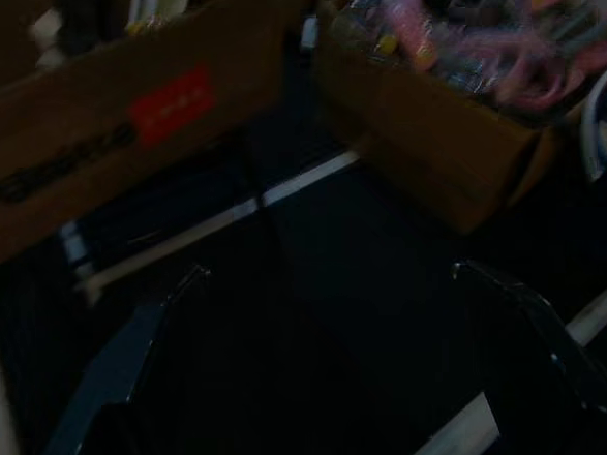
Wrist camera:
The camera is separated from pixel (4, 311) by 819 millimeters.
The camera is separated from pixel (319, 31) by 869 millimeters.
The camera is separated from pixel (446, 34) by 786 millimeters.
The camera is separated from pixel (605, 329) by 814 millimeters.
The camera is separated from pixel (290, 274) by 870 millimeters.
The camera is separated from pixel (2, 347) by 781 millimeters.
The camera sees pixel (583, 78) at a depth of 726 millimeters.
distance from pixel (583, 78) to pixel (290, 274) is roughly 641 millimeters
